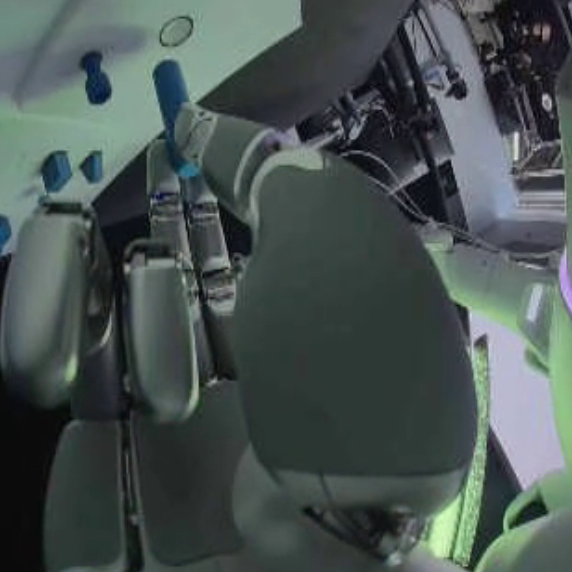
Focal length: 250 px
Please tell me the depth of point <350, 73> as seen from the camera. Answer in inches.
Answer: 15.7 in
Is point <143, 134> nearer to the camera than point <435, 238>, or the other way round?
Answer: point <143, 134>
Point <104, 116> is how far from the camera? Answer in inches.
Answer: 5.0 in
